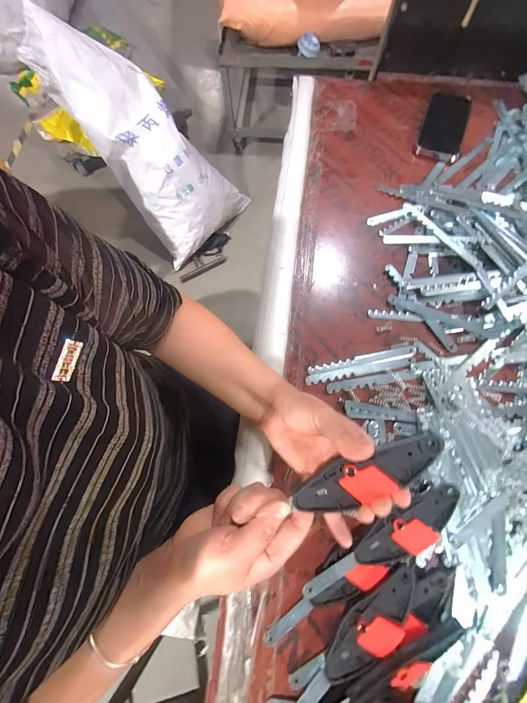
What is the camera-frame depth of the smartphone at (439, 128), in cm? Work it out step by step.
Edges: (453, 94), (434, 160)
True span across the view ≈ 11.8 cm
Span in pixels = √((453 − 434)² + (160 − 94)²) = 69 px
Focal length ≈ 280 px
Distance = focal length × true span ÷ span in pixels = 280 × 11.8 ÷ 69 = 47.9 cm
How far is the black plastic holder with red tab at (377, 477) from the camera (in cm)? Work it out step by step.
Edges: (292, 498), (440, 453)
True span across the view ≈ 12.7 cm
Span in pixels = √((440 − 292)² + (498 − 453)²) = 155 px
Distance = focal length × true span ÷ span in pixels = 280 × 12.7 ÷ 155 = 22.9 cm
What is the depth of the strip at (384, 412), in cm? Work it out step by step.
Edges: (343, 408), (416, 420)
True span across the view ≈ 9.2 cm
Span in pixels = √((416 − 343)² + (420 − 408)²) = 74 px
Distance = focal length × true span ÷ span in pixels = 280 × 9.2 ÷ 74 = 34.8 cm
